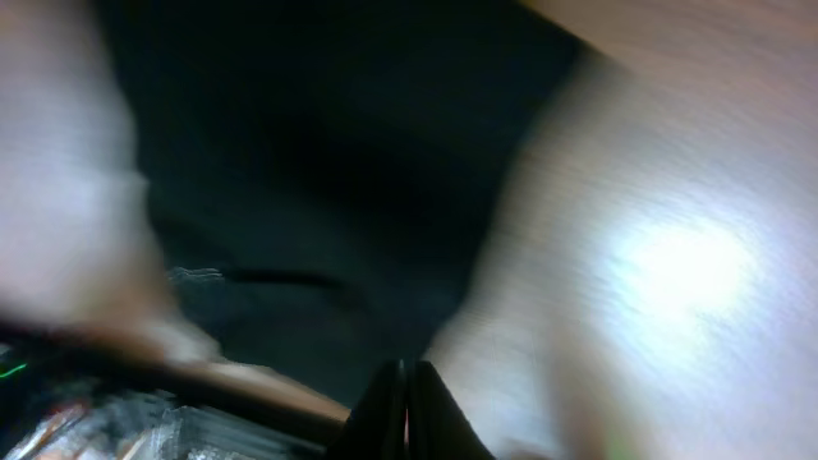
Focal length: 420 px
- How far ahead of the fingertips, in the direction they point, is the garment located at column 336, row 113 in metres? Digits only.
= 0.117
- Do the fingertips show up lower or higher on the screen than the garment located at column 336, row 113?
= lower
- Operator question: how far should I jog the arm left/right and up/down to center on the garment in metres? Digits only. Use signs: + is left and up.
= [0.031, 0.042]
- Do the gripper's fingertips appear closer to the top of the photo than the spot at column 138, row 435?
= yes
